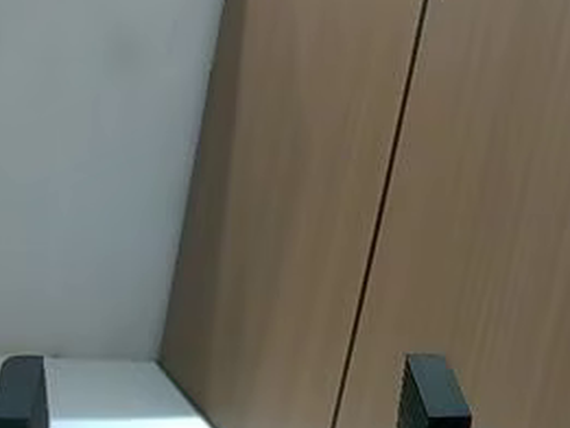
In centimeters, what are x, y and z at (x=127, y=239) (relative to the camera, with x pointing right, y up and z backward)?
(-17.4, -2.8, -93.2)

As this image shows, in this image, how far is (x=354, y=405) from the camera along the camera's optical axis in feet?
2.188

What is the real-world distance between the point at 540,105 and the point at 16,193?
542 mm

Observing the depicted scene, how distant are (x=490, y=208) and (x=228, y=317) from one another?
14.37 inches

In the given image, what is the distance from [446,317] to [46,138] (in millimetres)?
467

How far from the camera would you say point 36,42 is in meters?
0.826

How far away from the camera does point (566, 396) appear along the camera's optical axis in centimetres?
49.4

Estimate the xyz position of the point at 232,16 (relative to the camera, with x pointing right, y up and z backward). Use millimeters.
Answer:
(-56, 205, -887)

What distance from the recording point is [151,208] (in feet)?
3.066

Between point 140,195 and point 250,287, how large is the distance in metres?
0.186

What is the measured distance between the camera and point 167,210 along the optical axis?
0.944m

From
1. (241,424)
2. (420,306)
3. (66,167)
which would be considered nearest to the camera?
(420,306)

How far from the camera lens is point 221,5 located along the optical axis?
2.971ft

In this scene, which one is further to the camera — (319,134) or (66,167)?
(66,167)

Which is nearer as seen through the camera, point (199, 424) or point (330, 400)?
point (330, 400)

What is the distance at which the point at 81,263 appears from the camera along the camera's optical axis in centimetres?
91.5

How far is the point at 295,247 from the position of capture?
0.751m

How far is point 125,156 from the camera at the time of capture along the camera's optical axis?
903mm

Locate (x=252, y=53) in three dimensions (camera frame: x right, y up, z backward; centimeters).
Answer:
(-3.4, 15.8, -84.3)

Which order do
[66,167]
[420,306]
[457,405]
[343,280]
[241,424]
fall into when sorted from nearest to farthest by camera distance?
[457,405] < [420,306] < [343,280] < [241,424] < [66,167]

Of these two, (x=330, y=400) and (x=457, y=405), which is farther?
(x=330, y=400)

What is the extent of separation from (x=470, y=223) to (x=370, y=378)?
153mm

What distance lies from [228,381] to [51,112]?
12.71 inches
